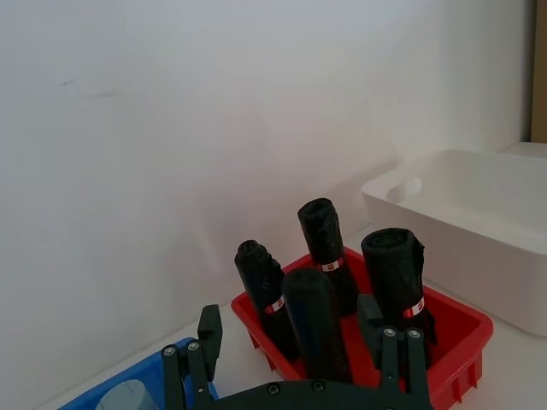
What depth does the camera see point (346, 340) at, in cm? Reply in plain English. The camera sees point (346, 340) at a depth of 41.8 centimetres.
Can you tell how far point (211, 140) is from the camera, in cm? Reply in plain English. From the viewpoint of this photo, point (211, 140) is 48.2 centimetres away.
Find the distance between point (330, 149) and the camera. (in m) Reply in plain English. The depth of point (330, 149) is 0.577 metres.
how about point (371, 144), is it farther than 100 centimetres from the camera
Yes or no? No.
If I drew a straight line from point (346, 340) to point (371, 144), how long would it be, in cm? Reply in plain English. Between point (346, 340) and point (371, 144), the distance is 34.9 centimetres.
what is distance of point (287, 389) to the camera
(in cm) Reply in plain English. Seen from the camera, point (287, 389) lies at a depth of 13.6 centimetres.
